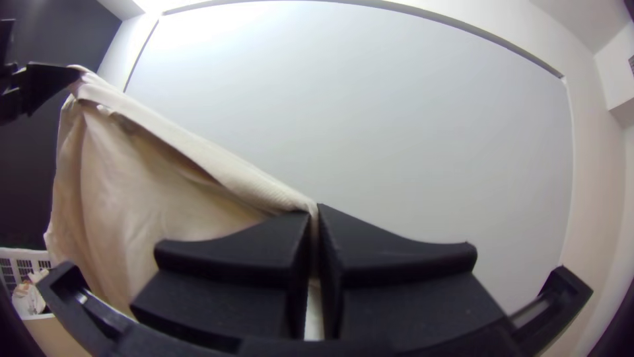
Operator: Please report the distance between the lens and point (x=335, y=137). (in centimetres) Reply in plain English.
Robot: The range from the camera to point (x=335, y=137) is 51.0 centimetres.
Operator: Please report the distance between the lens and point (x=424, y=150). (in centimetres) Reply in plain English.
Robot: The range from the camera to point (x=424, y=150) is 47.2 centimetres.
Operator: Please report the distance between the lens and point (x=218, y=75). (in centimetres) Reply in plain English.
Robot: The range from the camera to point (x=218, y=75) is 59.4 centimetres.
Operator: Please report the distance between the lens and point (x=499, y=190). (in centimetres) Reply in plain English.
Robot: The range from the camera to point (x=499, y=190) is 42.5 centimetres.
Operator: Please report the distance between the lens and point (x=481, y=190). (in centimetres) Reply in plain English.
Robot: The range from the camera to point (x=481, y=190) is 43.5 centimetres.
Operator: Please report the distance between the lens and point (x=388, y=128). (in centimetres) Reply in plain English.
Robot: The range from the camera to point (x=388, y=128) is 49.4 centimetres.
